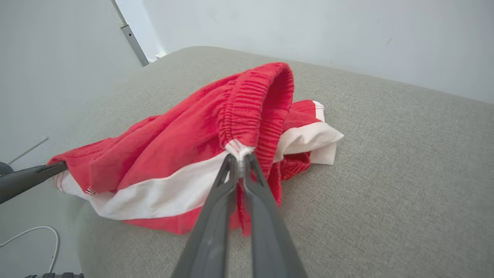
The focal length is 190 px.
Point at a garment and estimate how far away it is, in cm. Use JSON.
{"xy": [143, 173], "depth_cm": 16.2}
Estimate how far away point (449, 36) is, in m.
0.333
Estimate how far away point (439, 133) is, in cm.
20.4
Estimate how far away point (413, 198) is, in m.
0.162
